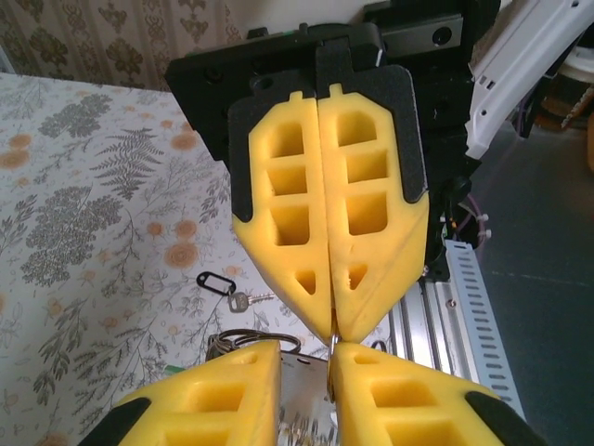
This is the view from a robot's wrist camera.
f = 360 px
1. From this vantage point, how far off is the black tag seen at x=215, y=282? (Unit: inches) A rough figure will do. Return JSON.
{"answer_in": 17}
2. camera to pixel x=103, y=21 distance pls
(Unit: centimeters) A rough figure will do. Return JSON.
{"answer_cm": 63}
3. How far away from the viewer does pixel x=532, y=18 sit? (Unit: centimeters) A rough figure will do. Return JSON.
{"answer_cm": 34}
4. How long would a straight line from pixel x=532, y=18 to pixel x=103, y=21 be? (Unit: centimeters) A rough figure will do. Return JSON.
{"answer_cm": 66}
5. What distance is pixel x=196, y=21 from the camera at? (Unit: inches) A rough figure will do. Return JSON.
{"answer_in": 24}
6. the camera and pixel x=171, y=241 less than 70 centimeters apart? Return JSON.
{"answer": true}
